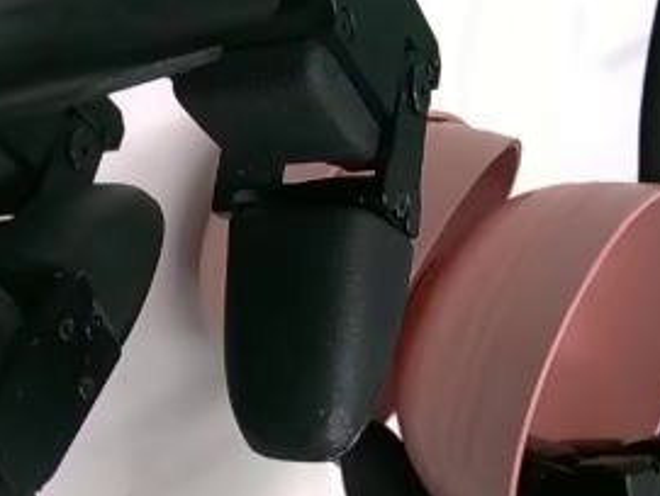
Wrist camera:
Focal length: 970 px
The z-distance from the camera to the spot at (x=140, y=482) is 0.361 m.
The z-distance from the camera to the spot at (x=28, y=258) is 0.113 m.
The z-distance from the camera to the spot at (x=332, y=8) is 0.112 m.
